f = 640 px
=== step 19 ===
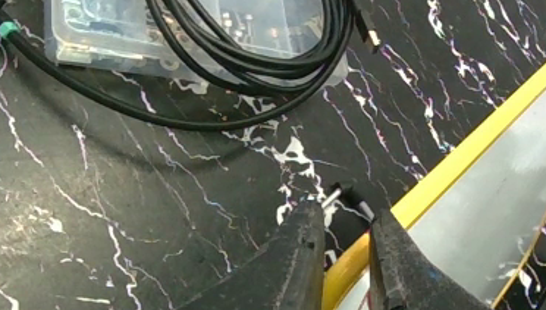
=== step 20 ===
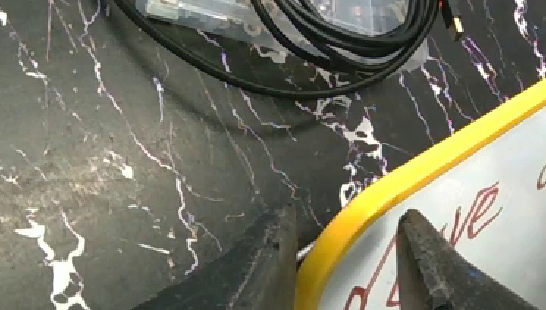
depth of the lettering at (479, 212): Its depth is about 19.3 centimetres.
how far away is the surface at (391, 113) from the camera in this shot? The surface at (391, 113) sits about 47.0 centimetres away.
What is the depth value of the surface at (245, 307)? Estimated at 8.7 centimetres.
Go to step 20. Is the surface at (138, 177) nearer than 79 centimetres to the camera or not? Yes
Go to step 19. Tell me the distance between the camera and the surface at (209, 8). Estimated at 41.1 centimetres.
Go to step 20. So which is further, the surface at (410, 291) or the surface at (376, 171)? The surface at (376, 171).
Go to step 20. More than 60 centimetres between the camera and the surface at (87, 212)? No
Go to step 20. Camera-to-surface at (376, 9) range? Depth: 43.3 centimetres.
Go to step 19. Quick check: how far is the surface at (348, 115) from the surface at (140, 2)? roughly 19.3 centimetres
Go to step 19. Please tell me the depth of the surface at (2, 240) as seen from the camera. Maybe 34.2 centimetres.
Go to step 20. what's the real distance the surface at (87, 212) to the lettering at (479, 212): Close to 22.1 centimetres.
